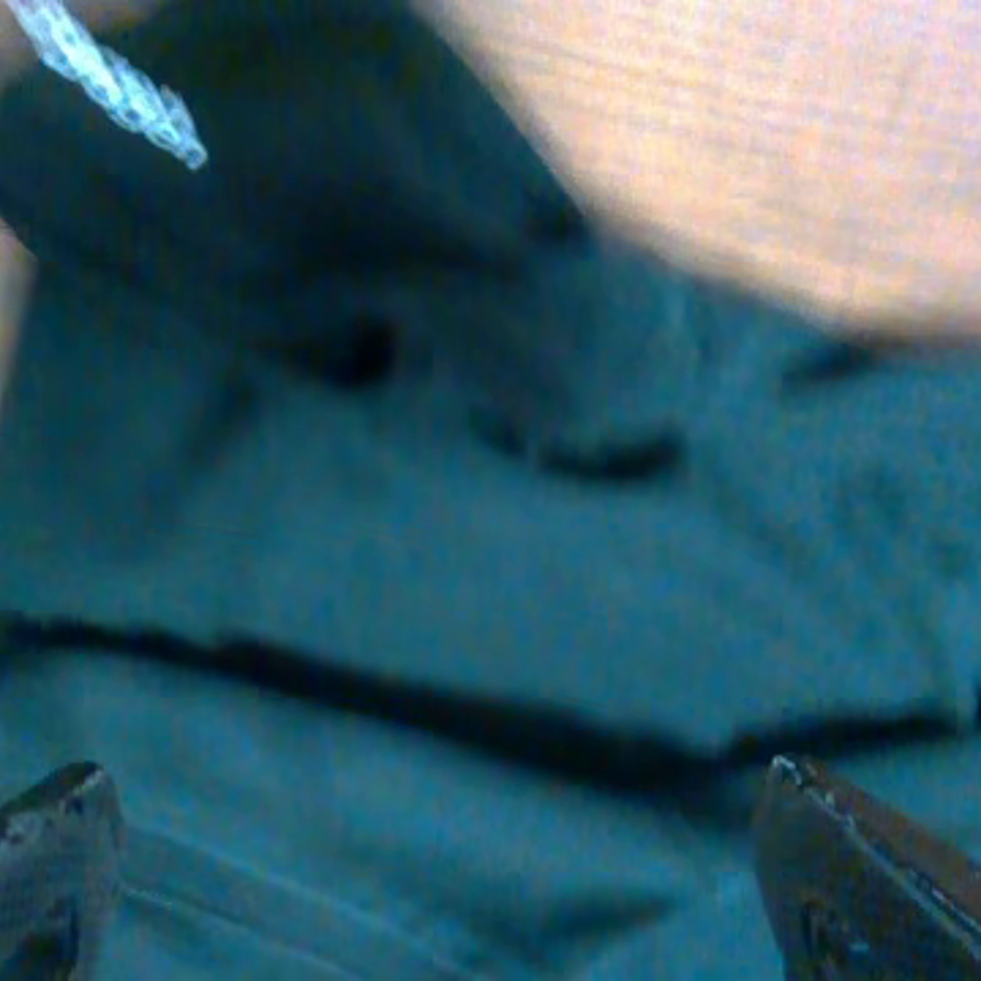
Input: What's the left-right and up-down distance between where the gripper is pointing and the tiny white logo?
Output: Left: 6.4 cm / up: 6.3 cm
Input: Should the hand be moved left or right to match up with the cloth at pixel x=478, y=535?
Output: Right
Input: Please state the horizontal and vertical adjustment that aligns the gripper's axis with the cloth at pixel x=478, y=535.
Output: Right: 1.0 cm / down: 3.6 cm
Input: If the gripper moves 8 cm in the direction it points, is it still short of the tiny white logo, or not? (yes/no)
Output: Yes
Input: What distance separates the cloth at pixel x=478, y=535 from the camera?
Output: 22.3 cm
